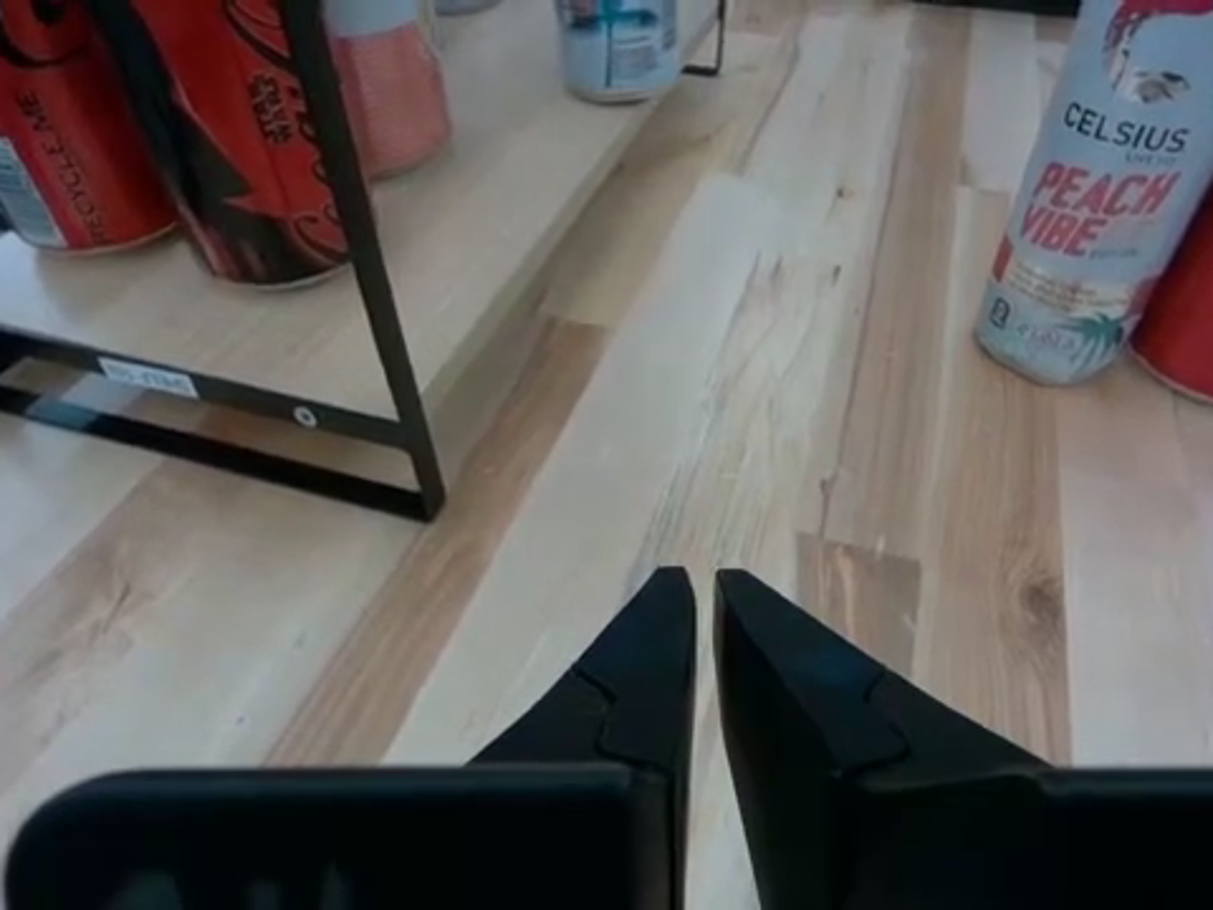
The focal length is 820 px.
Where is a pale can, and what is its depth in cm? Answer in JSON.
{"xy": [1171, 59], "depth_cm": 23.4}
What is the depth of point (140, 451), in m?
0.30
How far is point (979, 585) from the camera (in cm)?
25.6
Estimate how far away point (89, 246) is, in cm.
28.4
